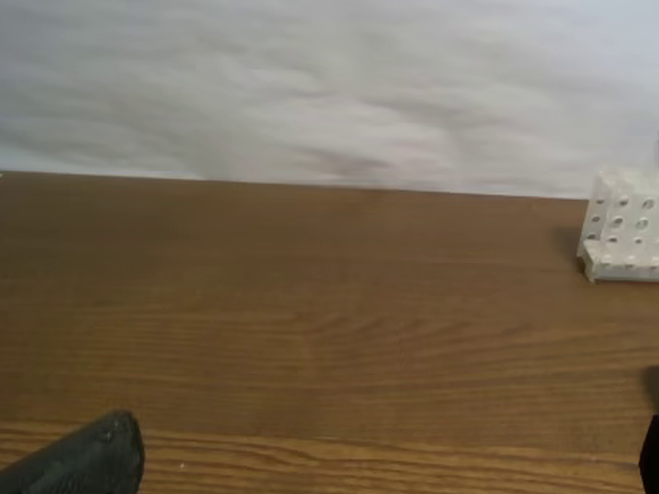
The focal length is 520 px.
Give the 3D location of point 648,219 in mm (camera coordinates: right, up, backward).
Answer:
(274, 24, -412)

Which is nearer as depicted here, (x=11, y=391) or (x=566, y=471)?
(x=566, y=471)

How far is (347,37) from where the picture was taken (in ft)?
1.819

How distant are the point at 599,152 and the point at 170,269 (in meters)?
0.483

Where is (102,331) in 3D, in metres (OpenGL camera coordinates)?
(-0.170, -0.064, -0.407)

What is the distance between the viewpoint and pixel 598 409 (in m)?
0.314

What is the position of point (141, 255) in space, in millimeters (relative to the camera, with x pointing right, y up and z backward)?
(-175, -8, -506)

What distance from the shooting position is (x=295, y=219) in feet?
1.863

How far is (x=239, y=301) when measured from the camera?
435mm

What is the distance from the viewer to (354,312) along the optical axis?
1.363 ft

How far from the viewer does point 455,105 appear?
0.572 metres

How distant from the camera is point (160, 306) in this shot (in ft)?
1.424

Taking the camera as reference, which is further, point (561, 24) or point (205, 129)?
point (205, 129)

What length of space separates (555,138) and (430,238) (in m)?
0.202

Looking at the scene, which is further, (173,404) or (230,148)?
(230,148)

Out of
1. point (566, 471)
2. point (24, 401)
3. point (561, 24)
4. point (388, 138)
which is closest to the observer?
point (566, 471)

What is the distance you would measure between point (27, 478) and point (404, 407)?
27.5 centimetres

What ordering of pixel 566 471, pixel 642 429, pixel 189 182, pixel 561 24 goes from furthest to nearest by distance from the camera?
1. pixel 189 182
2. pixel 561 24
3. pixel 642 429
4. pixel 566 471

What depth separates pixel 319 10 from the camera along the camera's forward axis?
0.547m

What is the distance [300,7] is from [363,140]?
15.7 centimetres

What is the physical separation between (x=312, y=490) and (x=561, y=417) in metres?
0.162

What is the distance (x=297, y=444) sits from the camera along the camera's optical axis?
0.305m

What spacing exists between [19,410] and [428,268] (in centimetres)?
32.4
